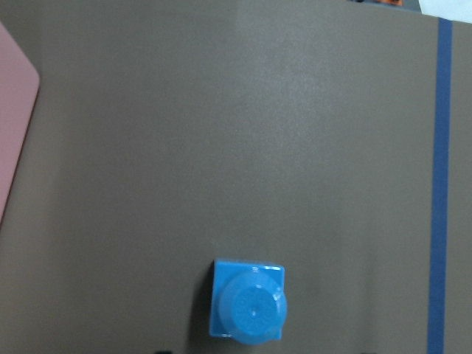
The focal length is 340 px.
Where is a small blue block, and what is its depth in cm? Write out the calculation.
Location: (248, 315)
Endpoints: (211, 300), (286, 306)
Apparent size = √((286 − 211)² + (306 − 300)²) = 75 px
Real size ≈ 3.3 cm
Depth = focal length × real size / apparent size = 340 × 3.3 / 75 = 15.0 cm
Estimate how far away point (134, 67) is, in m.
0.203
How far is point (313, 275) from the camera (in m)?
0.191
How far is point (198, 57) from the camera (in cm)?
20.9
